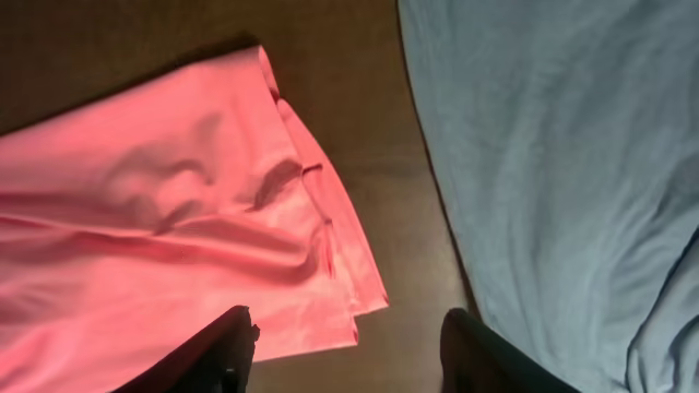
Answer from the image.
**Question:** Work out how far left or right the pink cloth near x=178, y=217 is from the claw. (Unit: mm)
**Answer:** It comes to 120 mm to the left.

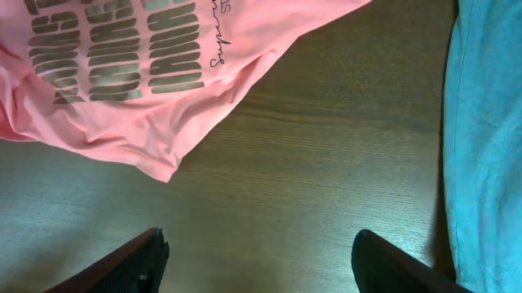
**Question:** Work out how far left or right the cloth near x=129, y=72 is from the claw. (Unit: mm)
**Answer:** It comes to 151 mm to the left.

